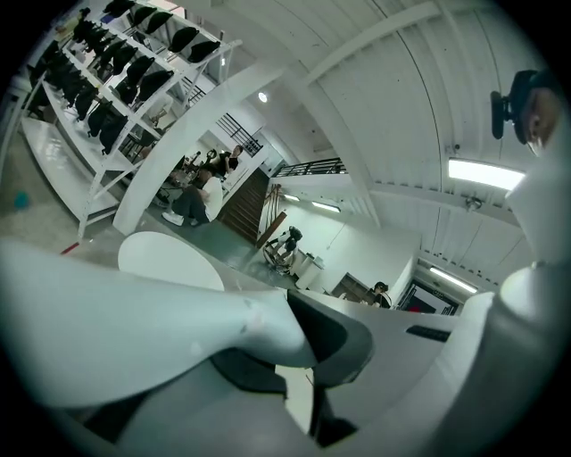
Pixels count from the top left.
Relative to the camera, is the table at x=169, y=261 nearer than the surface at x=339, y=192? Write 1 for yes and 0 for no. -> 1
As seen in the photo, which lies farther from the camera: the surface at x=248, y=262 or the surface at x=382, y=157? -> surface at x=248, y=262
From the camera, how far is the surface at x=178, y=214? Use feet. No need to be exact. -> 5
